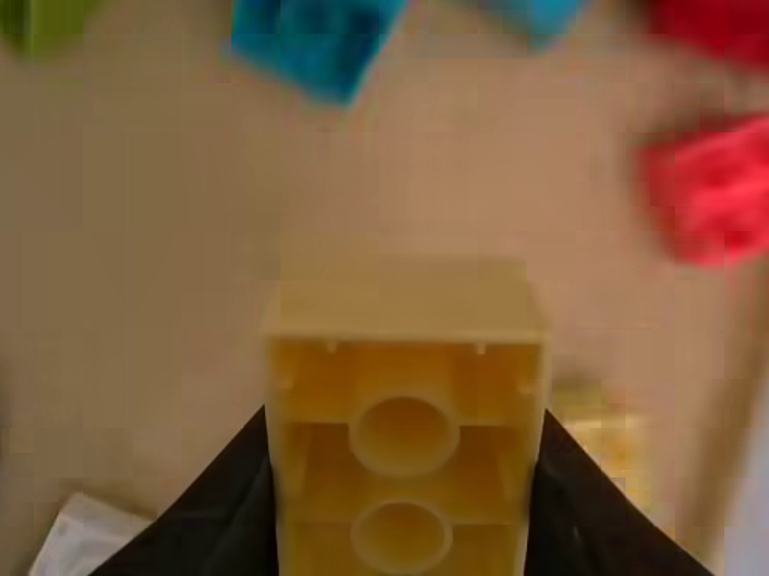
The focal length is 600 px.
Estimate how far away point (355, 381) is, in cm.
6.9
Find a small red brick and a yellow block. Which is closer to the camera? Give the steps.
Small red brick: at (731, 188), depth ≈ 14.6 cm
Yellow block: at (407, 453), depth ≈ 7.1 cm
Comparison: 7.1 < 14.6
Answer: yellow block
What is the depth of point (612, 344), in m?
0.17
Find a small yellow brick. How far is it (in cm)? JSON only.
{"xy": [609, 438], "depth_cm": 15.3}
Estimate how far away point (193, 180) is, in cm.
15.1
